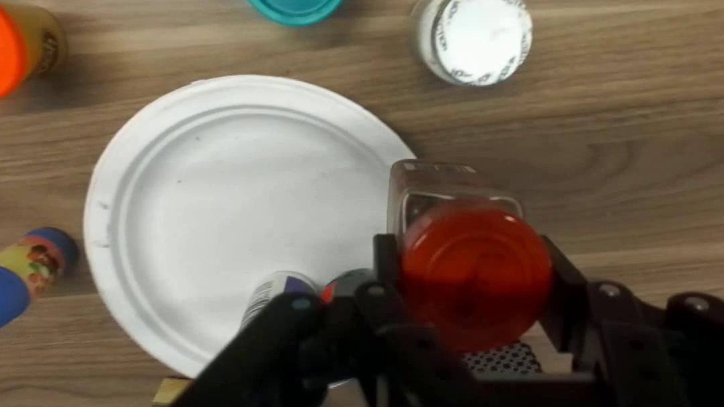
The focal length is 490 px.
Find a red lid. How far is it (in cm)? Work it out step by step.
Position in the image: (476, 277)
Endpoints: (414, 223), (532, 323)
Size in the image = sqrt((532 - 414)^2 + (323 - 223)^2) = 155 px
True size: about 4.5 cm
Depth = focal length * true size / size in the image = 490 * 4.5 / 155 = 14.2 cm
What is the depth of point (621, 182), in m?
0.312
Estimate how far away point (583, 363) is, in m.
0.115
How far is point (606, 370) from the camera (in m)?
0.090
